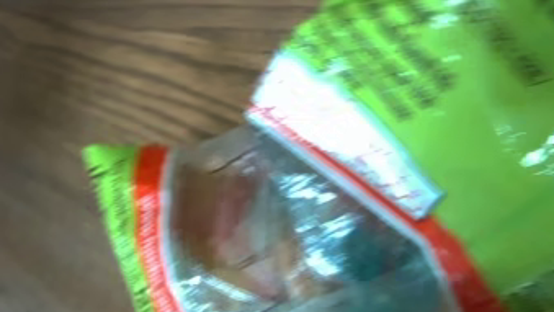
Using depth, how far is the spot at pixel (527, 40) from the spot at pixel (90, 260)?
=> 207 mm
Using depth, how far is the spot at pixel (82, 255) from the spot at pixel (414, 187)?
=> 188 mm
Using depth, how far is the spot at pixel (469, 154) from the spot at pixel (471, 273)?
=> 24 mm
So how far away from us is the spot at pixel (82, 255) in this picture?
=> 247 mm
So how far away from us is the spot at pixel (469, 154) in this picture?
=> 105 mm
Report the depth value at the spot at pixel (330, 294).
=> 119 mm
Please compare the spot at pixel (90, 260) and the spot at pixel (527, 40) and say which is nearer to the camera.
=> The spot at pixel (527, 40)
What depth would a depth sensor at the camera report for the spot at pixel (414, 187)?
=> 109 mm
